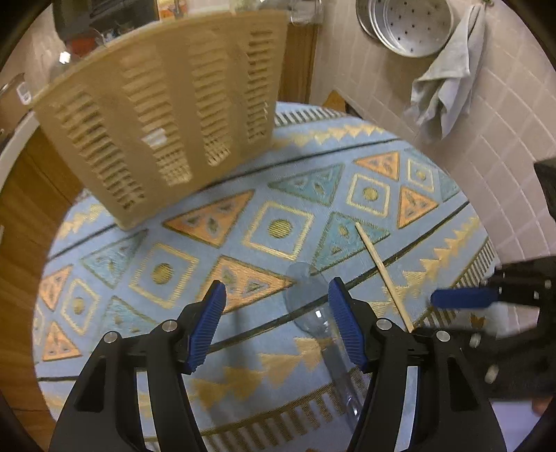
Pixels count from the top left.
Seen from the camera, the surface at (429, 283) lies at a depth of 16 cm.
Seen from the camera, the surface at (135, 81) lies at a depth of 8 cm.
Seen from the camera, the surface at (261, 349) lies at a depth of 13 cm.
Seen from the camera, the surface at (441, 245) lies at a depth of 18 cm.
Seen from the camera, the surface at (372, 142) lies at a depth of 25 cm.
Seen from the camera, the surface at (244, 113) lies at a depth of 16 cm.
